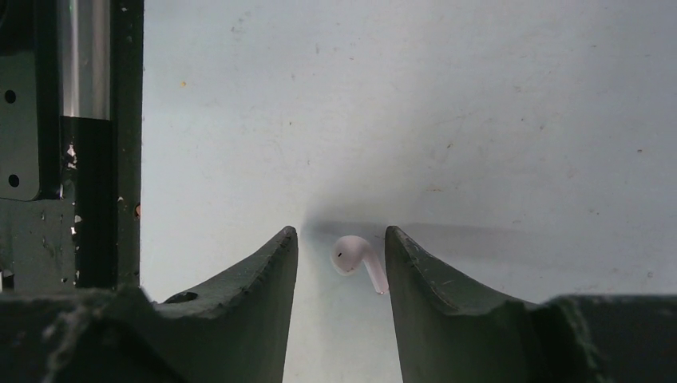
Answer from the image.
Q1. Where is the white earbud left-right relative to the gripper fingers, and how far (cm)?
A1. Right by 0.6 cm

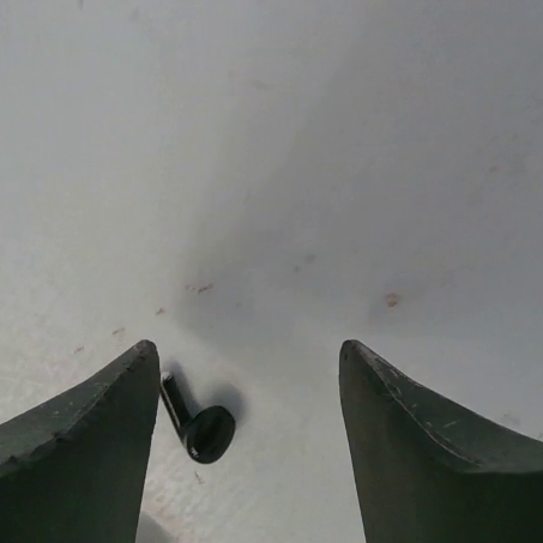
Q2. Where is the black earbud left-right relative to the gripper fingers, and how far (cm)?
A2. Left by 1.3 cm

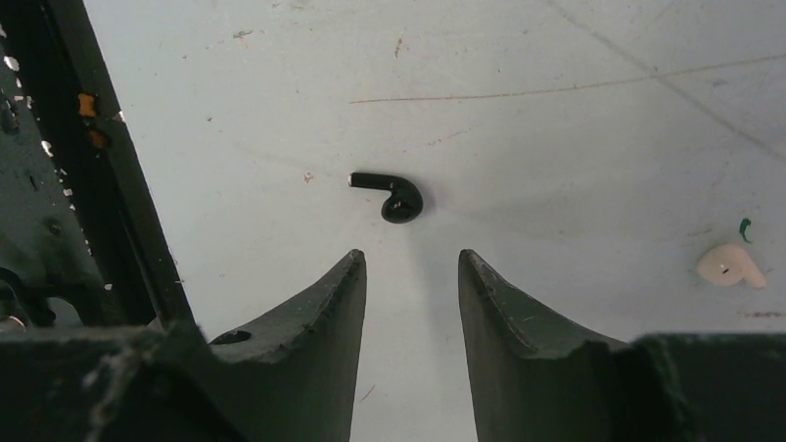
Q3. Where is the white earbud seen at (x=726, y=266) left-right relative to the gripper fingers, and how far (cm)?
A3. Right by 12.9 cm

